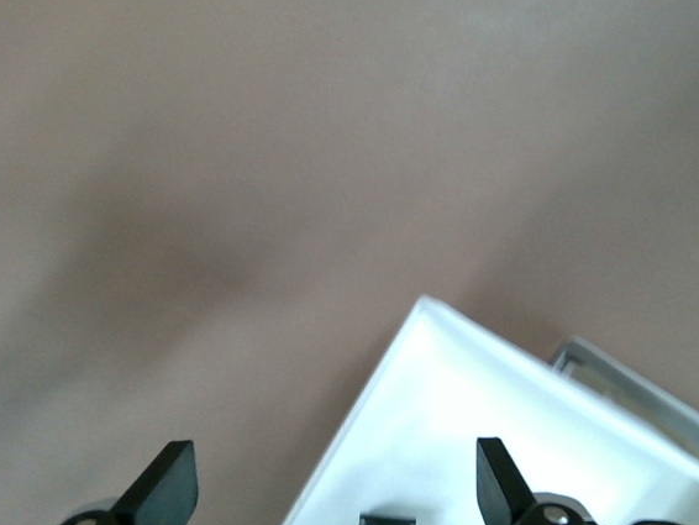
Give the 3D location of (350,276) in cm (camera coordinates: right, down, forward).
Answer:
(0.1, 1.1, 39.9)

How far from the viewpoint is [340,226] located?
15.52 inches

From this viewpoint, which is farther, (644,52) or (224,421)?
(224,421)

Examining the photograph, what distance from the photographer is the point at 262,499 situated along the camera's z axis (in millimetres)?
431

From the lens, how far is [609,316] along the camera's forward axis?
1.267 feet

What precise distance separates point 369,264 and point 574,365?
0.185m

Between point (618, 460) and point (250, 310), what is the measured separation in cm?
28.8

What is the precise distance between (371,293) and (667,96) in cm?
27.8

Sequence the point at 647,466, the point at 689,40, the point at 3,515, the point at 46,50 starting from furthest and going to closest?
1. the point at 3,515
2. the point at 46,50
3. the point at 689,40
4. the point at 647,466

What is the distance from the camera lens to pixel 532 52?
1.201ft

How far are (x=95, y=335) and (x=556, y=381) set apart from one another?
376 millimetres

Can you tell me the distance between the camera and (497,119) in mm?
374

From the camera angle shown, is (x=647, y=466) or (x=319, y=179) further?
(x=319, y=179)

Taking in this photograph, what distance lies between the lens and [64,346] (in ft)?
1.401

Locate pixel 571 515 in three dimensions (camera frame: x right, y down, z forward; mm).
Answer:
(48, 55, 100)

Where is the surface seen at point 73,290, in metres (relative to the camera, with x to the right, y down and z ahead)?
(-0.239, 0.025, 0.420)

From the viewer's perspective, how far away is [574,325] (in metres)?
0.389

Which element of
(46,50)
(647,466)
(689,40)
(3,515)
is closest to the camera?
(647,466)

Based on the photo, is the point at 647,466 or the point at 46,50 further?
the point at 46,50

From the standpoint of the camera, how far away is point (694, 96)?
0.360 meters

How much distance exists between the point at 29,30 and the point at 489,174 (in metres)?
0.386

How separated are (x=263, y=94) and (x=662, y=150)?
0.319 metres

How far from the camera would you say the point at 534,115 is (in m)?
0.372
